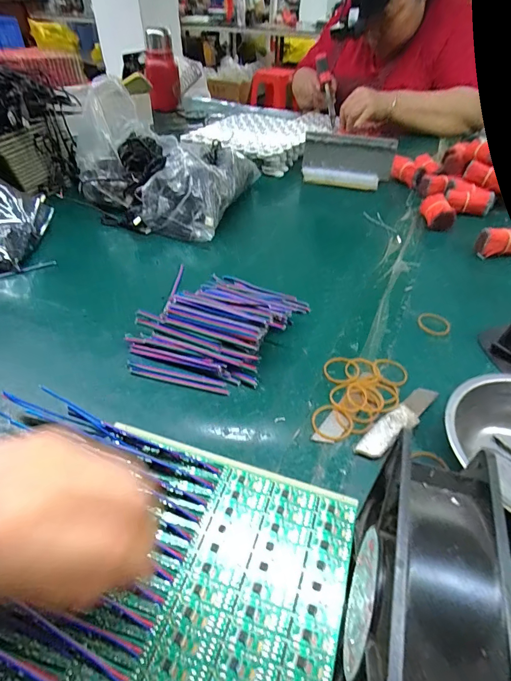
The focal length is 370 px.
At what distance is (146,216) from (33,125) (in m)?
0.25

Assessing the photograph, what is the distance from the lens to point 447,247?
0.54 meters

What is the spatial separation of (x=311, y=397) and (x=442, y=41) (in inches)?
41.20

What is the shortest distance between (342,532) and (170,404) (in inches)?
6.81

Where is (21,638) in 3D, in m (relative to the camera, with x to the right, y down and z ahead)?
(-0.127, 0.161, 0.202)

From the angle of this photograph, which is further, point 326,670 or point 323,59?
point 323,59

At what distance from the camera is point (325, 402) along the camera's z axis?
13.04 inches

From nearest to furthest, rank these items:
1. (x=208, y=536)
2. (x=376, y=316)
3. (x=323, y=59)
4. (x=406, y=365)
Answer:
(x=208, y=536) → (x=406, y=365) → (x=376, y=316) → (x=323, y=59)

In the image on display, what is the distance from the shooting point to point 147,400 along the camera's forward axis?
13.16 inches

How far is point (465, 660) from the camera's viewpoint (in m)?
0.12

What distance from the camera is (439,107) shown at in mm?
917

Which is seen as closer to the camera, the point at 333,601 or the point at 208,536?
the point at 333,601

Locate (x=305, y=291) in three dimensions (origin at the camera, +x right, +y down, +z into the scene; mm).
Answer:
(61, -60, 458)

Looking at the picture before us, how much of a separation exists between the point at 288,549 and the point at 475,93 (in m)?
1.10

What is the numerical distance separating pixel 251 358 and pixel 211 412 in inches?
2.42

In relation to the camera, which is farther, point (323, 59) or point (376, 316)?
point (323, 59)

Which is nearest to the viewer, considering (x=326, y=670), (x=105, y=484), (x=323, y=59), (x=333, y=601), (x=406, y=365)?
(x=105, y=484)

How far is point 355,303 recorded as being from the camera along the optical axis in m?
0.44

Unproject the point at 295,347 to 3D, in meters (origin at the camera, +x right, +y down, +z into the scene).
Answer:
(0.041, 0.007, 0.384)

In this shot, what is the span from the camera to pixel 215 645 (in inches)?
7.92

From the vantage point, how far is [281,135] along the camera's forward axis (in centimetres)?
99.3

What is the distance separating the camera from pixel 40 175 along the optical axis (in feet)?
2.00

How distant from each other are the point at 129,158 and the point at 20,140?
0.511ft
